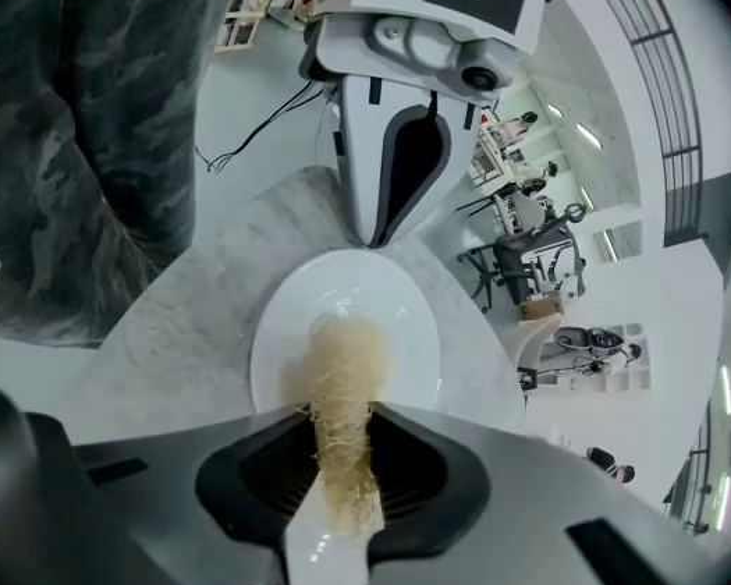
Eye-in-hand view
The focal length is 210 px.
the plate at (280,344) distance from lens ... 4.2 inches
